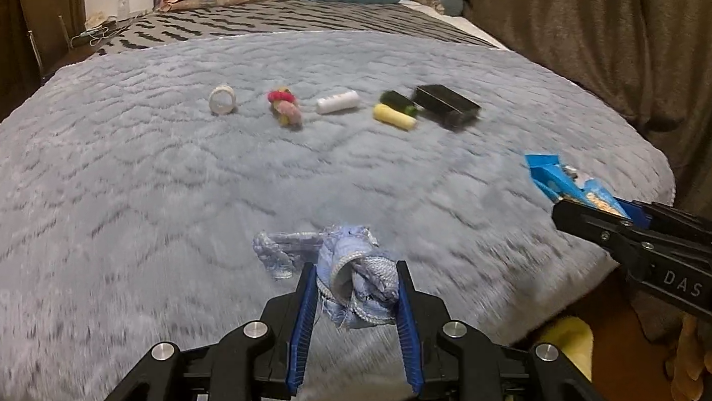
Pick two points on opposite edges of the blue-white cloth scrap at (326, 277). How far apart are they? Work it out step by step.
Physical size ≈ 3.9 cm
Endpoints: (323, 230), (330, 318)
Apparent size = √((330 − 323)² + (318 − 230)²) = 88 px
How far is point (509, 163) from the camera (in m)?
0.32
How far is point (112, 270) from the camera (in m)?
0.17
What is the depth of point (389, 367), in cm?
20.2
